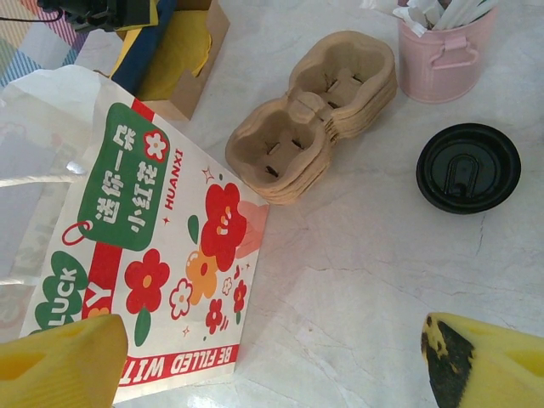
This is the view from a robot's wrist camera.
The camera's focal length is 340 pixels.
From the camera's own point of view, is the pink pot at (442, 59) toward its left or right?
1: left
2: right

2

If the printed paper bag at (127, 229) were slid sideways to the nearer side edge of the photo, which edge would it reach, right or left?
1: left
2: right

1

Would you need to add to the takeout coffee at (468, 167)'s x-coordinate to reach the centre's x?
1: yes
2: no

2

